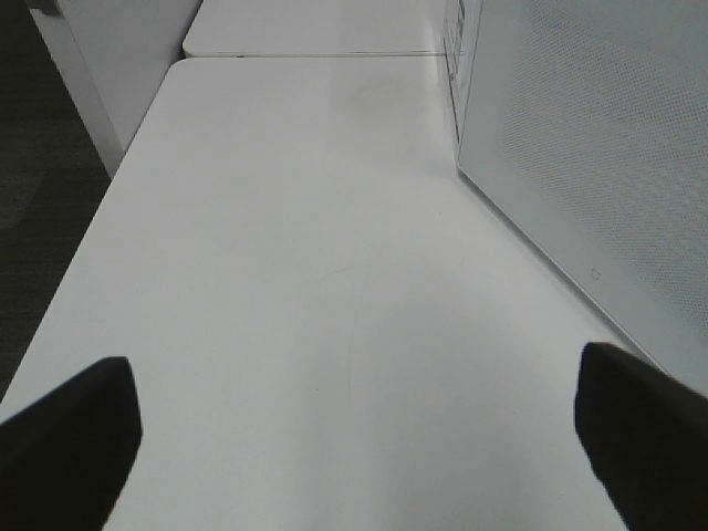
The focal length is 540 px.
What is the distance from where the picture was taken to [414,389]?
15.23 inches

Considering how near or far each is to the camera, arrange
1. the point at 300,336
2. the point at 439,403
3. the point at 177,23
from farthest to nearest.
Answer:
1. the point at 177,23
2. the point at 300,336
3. the point at 439,403

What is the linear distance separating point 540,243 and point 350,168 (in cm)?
20.1

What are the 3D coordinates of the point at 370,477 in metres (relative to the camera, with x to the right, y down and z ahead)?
(0.011, 0.149, 0.347)

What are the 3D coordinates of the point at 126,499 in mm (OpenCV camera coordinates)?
(-139, 159, 341)

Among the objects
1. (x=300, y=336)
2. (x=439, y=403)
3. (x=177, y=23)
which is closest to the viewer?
(x=439, y=403)

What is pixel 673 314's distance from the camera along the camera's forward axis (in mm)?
354

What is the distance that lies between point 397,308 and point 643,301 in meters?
0.173

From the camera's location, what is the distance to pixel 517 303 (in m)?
0.437

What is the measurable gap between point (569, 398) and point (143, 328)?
1.049 ft

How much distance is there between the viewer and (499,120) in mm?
453

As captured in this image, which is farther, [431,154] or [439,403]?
[431,154]

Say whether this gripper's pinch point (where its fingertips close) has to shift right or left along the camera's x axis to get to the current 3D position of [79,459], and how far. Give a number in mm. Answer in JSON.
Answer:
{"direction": "left", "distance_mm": 48}

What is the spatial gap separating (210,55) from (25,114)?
1.535 metres

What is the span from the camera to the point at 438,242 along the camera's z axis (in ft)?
1.588

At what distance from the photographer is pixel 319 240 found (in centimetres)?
48.9

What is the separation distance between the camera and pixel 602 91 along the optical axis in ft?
1.136

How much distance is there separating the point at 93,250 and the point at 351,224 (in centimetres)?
23.0

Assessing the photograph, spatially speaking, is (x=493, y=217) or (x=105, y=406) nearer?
(x=105, y=406)

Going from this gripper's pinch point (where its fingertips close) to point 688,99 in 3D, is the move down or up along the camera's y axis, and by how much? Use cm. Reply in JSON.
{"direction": "up", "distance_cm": 10.8}

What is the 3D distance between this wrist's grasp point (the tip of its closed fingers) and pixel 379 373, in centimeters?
28.4

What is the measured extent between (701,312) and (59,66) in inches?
21.90

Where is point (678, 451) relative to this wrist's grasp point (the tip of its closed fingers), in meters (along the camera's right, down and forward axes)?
(0.052, 0.002, -0.033)

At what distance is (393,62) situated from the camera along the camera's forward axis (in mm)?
695

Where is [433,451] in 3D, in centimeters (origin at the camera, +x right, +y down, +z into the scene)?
(5.3, 13.7, 35.7)

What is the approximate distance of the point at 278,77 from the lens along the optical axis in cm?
67.6

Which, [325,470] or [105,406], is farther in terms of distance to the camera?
[325,470]
